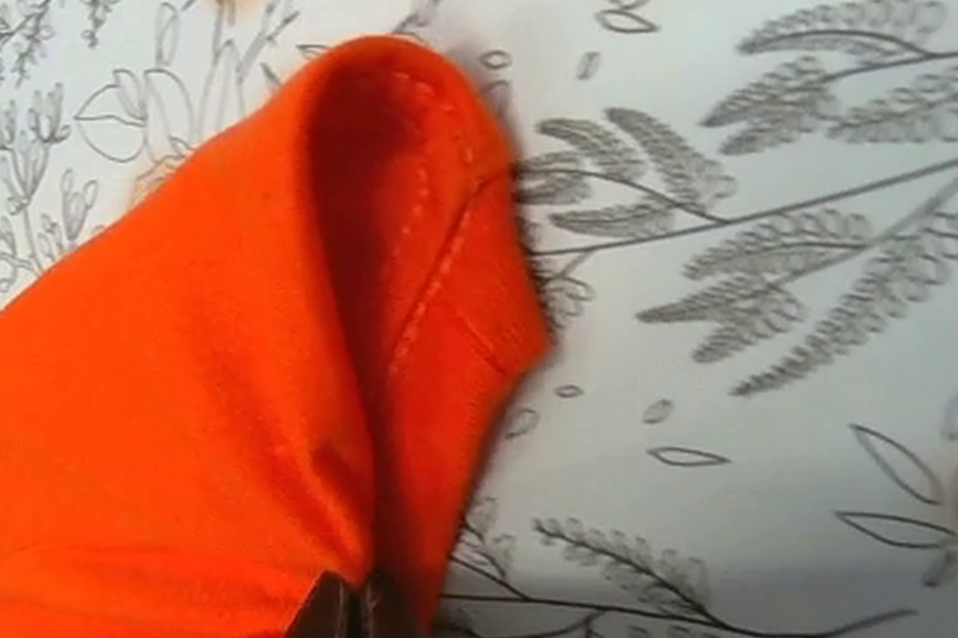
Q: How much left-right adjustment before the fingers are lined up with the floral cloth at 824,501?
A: Right 0.050 metres
